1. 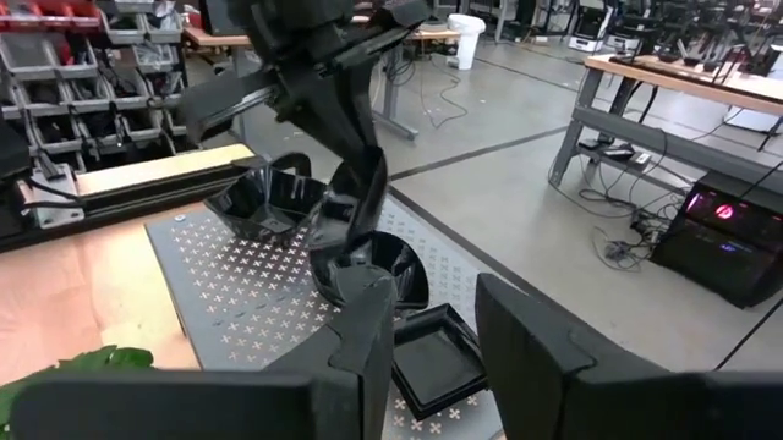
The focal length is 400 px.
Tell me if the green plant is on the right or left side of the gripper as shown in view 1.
left
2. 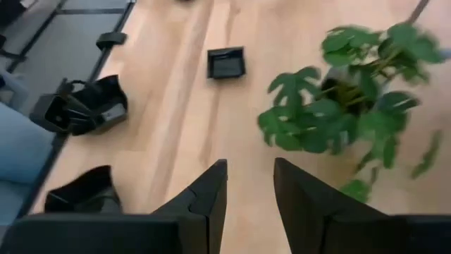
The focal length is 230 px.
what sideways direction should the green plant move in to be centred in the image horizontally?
left
